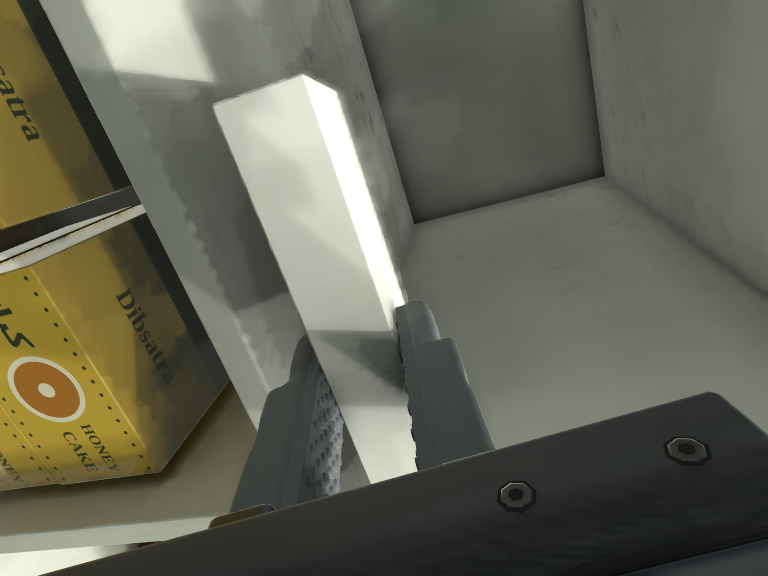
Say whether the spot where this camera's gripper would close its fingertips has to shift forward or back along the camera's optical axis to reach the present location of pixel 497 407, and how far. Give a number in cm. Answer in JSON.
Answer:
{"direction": "forward", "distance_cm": 12.2}

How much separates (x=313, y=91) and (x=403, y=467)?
10.7cm

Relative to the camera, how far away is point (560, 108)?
0.614m

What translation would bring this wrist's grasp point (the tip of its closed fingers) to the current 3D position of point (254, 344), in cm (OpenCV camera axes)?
(-5.7, 0.9, 6.6)

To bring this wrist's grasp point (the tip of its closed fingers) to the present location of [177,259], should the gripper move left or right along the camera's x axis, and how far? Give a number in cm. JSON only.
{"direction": "left", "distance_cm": 8.5}

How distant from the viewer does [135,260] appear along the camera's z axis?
0.321 m

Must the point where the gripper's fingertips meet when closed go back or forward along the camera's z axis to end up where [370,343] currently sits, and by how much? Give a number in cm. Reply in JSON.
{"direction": "back", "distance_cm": 3.0}

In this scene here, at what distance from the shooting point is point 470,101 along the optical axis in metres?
0.627

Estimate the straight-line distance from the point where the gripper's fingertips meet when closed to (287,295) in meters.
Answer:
0.120

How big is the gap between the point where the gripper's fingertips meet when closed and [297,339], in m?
0.118

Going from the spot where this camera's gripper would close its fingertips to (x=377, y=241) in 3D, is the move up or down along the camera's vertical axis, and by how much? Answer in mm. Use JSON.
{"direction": "up", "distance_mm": 36}

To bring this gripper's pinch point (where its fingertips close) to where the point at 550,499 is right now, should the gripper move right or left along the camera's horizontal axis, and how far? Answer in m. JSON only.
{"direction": "right", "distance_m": 0.024}

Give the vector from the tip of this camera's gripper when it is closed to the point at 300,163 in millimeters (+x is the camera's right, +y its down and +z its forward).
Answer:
(-14, -47, -48)

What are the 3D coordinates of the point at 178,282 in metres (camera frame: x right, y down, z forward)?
(-0.158, -0.004, 0.358)

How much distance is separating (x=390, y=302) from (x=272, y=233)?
49mm

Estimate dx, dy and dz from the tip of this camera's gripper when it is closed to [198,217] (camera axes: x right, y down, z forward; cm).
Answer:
(-7.5, -4.8, 4.5)

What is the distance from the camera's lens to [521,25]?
1.909ft

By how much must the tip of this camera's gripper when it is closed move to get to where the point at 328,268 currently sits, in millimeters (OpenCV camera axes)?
(-9, -23, -38)

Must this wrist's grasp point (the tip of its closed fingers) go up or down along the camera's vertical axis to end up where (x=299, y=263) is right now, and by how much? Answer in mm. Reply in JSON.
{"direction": "up", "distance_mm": 24}

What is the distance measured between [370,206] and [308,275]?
95 mm
